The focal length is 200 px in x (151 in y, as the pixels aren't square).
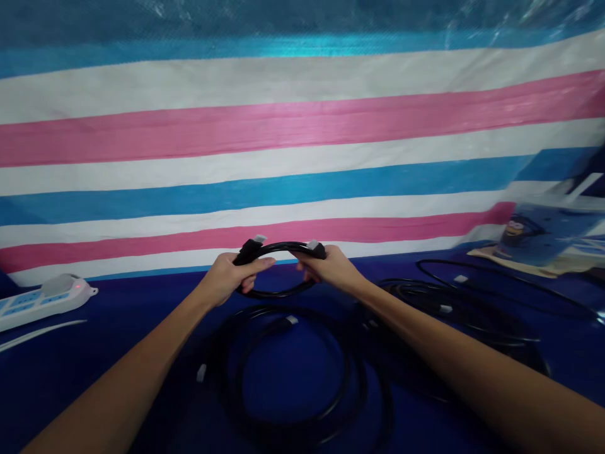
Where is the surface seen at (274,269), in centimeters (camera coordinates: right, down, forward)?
(-6.1, 12.3, 42.8)

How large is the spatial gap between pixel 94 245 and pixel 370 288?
519 millimetres

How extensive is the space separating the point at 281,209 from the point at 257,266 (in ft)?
0.615

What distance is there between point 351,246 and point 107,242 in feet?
1.721

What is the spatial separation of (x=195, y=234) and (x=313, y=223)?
25.0 cm

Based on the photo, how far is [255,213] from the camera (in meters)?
0.383

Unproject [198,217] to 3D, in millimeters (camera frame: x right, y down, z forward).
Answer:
(-200, -25, 353)

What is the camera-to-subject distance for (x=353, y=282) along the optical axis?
0.273m

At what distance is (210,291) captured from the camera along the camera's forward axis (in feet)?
0.707

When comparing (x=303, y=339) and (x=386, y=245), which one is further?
(x=386, y=245)

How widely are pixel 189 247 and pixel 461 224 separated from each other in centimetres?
58.4

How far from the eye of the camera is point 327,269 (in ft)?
0.919

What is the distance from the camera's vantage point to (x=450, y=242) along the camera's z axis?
0.529m

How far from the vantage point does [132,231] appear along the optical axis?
33.0 centimetres

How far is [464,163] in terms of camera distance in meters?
0.418

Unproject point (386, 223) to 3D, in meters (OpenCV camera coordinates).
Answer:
(0.166, -0.009, 0.464)

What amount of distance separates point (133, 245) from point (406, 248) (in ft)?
1.952

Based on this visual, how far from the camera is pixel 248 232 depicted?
1.341 ft

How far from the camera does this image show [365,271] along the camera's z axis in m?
0.539
